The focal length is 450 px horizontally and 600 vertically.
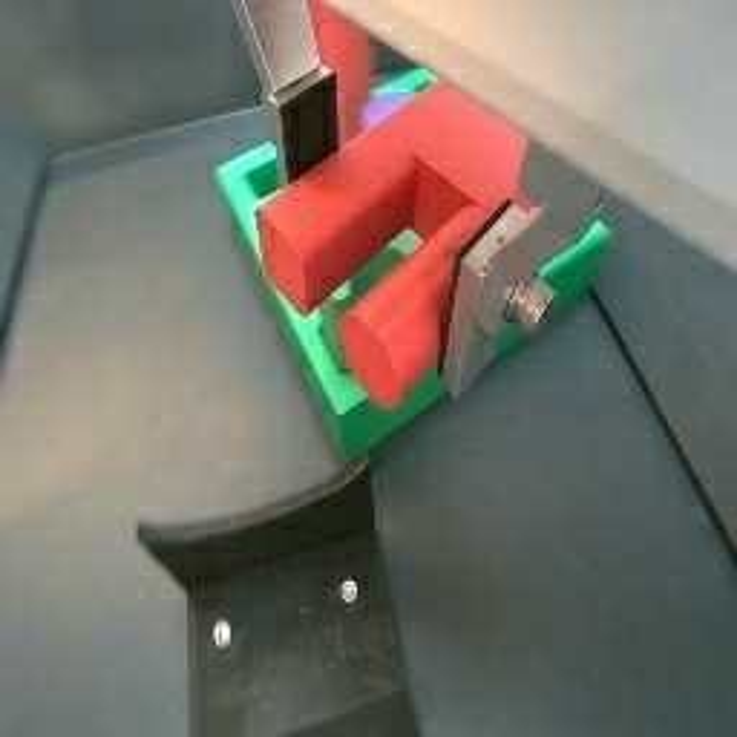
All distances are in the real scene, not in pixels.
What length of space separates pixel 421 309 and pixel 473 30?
0.061 metres

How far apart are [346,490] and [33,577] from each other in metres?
0.220

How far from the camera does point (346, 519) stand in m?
0.263

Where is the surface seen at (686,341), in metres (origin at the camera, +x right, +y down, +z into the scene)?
(0.222, -0.014, 0.303)

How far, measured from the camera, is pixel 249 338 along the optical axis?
0.371 metres

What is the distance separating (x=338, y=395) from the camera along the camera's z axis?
28.0cm

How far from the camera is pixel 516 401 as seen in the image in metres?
0.328

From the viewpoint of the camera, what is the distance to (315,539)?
0.270m

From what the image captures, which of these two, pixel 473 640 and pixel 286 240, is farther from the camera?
pixel 473 640

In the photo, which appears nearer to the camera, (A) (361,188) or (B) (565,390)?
(A) (361,188)

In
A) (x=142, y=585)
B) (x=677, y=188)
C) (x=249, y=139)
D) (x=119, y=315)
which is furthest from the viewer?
(x=249, y=139)

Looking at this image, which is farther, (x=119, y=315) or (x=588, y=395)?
(x=119, y=315)

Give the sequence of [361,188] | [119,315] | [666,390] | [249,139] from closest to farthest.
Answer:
1. [361,188]
2. [666,390]
3. [119,315]
4. [249,139]

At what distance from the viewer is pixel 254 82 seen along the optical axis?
522 millimetres

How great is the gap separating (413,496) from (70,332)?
31.3cm

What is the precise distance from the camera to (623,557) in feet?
0.898

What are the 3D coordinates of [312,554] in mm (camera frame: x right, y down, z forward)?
(-30, 87, 279)

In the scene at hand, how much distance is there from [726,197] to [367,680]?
243mm

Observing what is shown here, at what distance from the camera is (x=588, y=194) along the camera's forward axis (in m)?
0.092

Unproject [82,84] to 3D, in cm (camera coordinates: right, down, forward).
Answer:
(-30.3, -23.2, 48.5)

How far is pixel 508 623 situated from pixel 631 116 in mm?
248

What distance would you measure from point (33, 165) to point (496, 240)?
1.861 feet

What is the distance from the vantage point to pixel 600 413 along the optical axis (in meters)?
0.320
